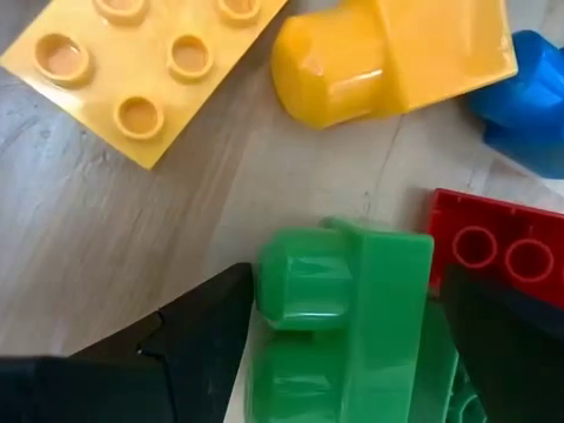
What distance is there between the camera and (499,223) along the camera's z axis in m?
0.113

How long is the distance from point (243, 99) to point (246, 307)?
0.180ft

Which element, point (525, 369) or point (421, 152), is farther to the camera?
point (421, 152)

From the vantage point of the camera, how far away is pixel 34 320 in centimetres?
9.5

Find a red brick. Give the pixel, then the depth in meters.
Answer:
[544, 261], 0.107 meters

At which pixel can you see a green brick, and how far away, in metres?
(343,311), 0.091 metres

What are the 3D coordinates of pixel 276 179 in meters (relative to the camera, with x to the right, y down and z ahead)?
(-0.001, -0.009, 0.109)

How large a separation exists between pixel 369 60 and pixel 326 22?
13 millimetres

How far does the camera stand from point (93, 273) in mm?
98

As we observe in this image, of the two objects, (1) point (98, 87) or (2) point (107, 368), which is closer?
(2) point (107, 368)

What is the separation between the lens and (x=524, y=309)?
0.071 m

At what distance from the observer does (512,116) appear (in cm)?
11.1

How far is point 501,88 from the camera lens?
0.349ft

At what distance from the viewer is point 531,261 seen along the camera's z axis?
108 mm

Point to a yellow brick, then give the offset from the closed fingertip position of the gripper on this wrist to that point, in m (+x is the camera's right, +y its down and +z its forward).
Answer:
[132, 65], offset (-0.050, -0.049, -0.031)

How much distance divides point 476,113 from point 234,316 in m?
0.106

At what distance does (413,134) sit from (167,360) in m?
0.099

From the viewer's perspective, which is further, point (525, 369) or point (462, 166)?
point (462, 166)

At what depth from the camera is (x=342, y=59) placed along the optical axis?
0.083m

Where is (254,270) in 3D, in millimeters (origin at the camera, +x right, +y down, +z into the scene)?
(-8, 17, 110)
